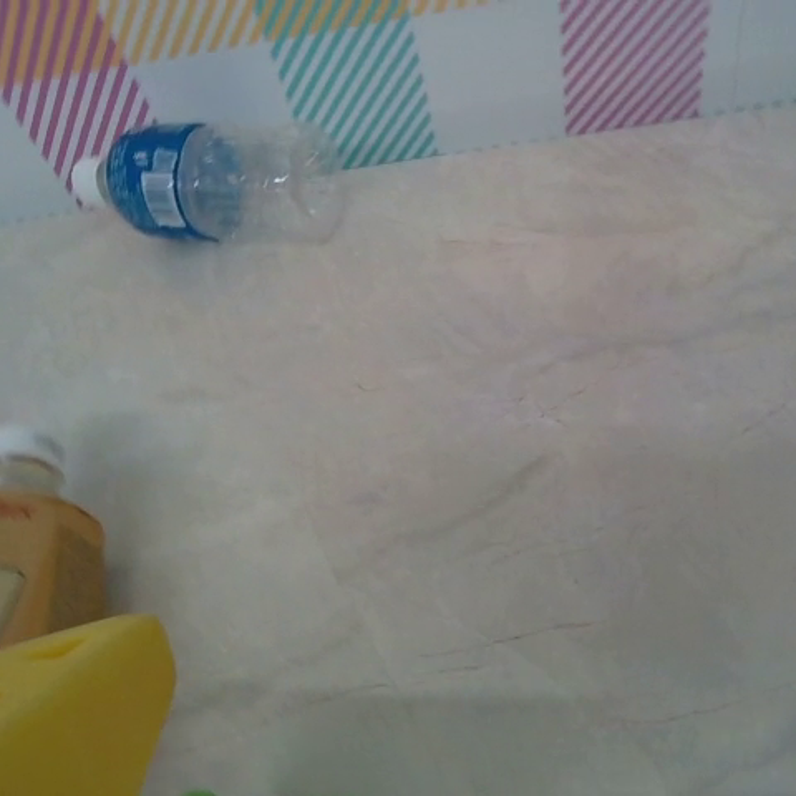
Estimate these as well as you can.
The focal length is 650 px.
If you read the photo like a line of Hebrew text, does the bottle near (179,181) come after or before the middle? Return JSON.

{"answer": "after"}

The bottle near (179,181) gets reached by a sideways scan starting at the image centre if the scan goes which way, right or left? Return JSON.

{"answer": "left"}

